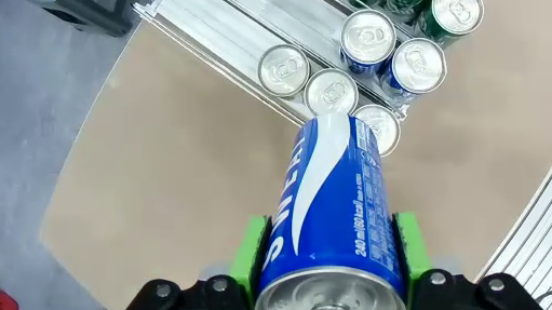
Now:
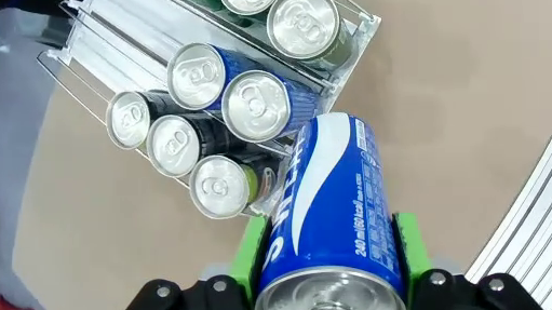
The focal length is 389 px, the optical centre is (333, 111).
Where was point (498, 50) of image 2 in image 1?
[546, 50]
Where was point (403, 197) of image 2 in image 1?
[474, 158]
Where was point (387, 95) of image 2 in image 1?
[467, 76]
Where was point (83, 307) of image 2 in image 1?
[132, 274]
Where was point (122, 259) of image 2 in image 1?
[194, 220]
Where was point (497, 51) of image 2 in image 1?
[546, 51]
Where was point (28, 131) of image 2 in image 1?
[15, 103]
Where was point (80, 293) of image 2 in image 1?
[131, 259]
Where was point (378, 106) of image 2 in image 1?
[460, 84]
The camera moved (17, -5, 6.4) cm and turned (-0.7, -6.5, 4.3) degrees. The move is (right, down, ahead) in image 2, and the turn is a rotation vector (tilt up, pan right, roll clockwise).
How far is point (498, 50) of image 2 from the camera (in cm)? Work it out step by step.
In image 1: (546, 50)
Lens distortion: too large to triangulate
Depth by eye ≈ 38.3 cm
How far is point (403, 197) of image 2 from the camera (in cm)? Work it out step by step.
In image 1: (474, 158)
Lens distortion: too large to triangulate
Depth by eye ≈ 40.1 cm
